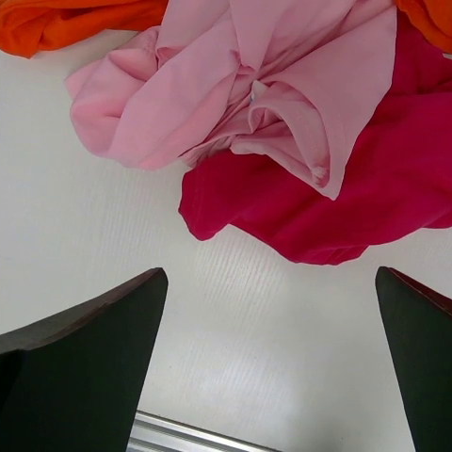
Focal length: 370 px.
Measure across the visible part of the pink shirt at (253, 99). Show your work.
Physical size ≈ 25.1 cm
Endpoints: (73, 99), (380, 99)
Apparent size = 380 − 73 = 307 px
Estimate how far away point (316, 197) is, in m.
0.318
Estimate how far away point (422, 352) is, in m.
0.105
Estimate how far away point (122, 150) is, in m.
0.307
